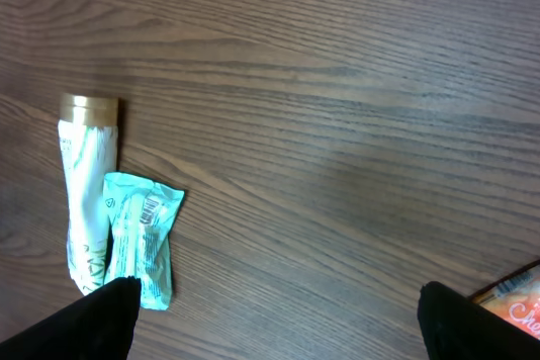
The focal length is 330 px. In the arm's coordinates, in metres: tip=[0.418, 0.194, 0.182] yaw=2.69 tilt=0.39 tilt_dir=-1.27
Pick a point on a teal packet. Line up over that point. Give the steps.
Teal packet: pixel (142, 201)
Where the gripper would land: (340, 187)
Offset right in the image ≈ -0.179 m
Offset up in the image ≈ -0.020 m
Image right, in the arm's axes = (cos(yaw), sin(yaw)) = (cos(2.69), sin(2.69)) = (-0.900, 0.436)
Image up, in the arm's axes = (-sin(yaw), cos(yaw)) = (-0.436, -0.900)
Move = offset right × image right + offset up × image up = -0.179 × (-0.900, 0.436) + (-0.020) × (-0.436, -0.900) = (0.170, -0.060) m
Goal = tip + move = (0.418, 0.194) + (0.170, -0.060) = (0.588, 0.134) m
Length of the move = √(0.170² + (-0.060)²) = 0.180 m
Already lined up (within 0.02 m)? 0.180 ≥ 0.02, so no
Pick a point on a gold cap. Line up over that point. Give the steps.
Gold cap: pixel (90, 111)
Where the gripper would land: (340, 187)
Offset right in the image ≈ -0.218 m
Offset up in the image ≈ 0.061 m
Image right, in the arm's axes = (cos(yaw), sin(yaw)) = (cos(2.69), sin(2.69)) = (-0.900, 0.436)
Image up, in the arm's axes = (-sin(yaw), cos(yaw)) = (-0.436, -0.900)
Move = offset right × image right + offset up × image up = -0.218 × (-0.900, 0.436) + 0.061 × (-0.436, -0.900) = (0.170, -0.150) m
Goal = tip + move = (0.418, 0.194) + (0.170, -0.150) = (0.588, 0.044) m
Length of the move = √(0.170² + (-0.150)²) = 0.227 m
Already lined up (within 0.02 m)? 0.227 ≥ 0.02, so no
